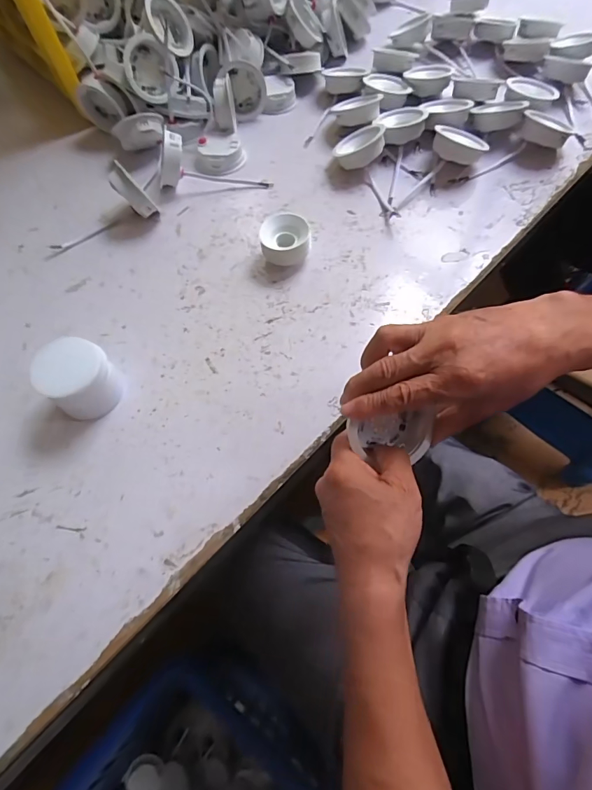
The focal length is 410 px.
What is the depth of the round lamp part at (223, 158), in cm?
56.9
